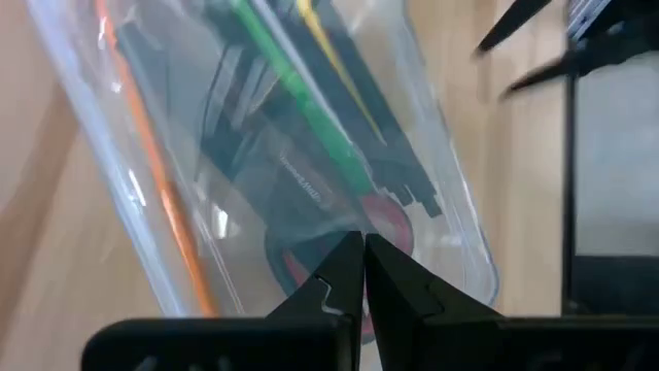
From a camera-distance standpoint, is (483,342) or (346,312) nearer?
(483,342)

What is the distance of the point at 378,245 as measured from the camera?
9.2cm

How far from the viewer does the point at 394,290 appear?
70 millimetres

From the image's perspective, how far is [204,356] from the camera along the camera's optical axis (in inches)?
1.41

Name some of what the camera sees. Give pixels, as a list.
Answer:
- green pen [306,100]
- orange-brown pencil [154,164]
- red-handled scissors [386,229]

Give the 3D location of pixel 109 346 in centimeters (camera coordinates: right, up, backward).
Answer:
(-2.4, -1.7, -3.5)

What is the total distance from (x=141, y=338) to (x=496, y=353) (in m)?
0.038

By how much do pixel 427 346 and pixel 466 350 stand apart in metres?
0.013

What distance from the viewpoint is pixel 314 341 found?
0.035 meters

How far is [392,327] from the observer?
0.073m

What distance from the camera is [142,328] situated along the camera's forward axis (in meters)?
0.035

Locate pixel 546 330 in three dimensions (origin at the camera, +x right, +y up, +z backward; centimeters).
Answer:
(2.2, -1.5, -3.5)

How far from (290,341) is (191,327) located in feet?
0.035

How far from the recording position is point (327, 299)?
64 mm

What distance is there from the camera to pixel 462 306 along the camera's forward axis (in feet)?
0.200
